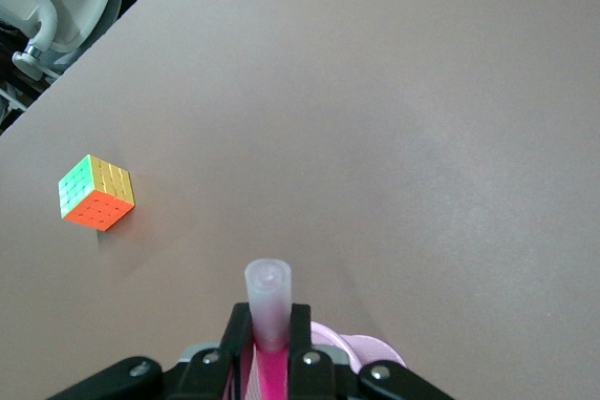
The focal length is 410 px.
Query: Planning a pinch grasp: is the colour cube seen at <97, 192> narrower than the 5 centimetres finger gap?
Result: no
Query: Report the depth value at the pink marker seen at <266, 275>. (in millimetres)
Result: I'd estimate 147 millimetres.
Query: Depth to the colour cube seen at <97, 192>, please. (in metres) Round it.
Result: About 0.47 metres from the camera.
